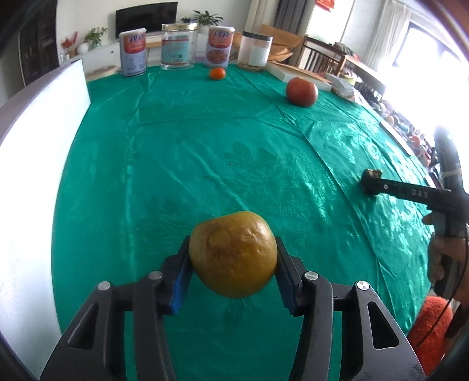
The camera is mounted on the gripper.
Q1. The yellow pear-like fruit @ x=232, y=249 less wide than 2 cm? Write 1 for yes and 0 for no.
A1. 0

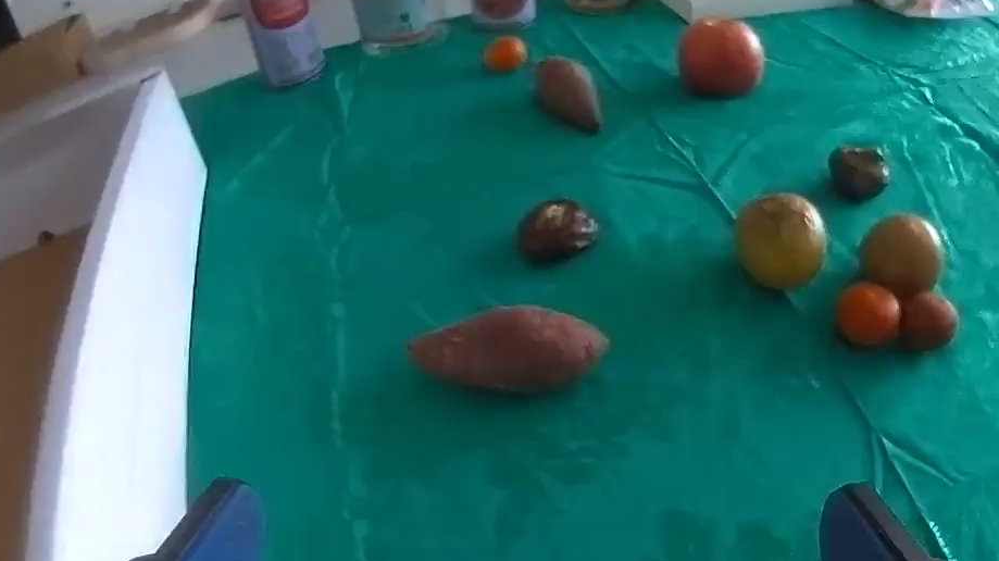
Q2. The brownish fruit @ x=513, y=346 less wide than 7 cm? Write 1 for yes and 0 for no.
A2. 1

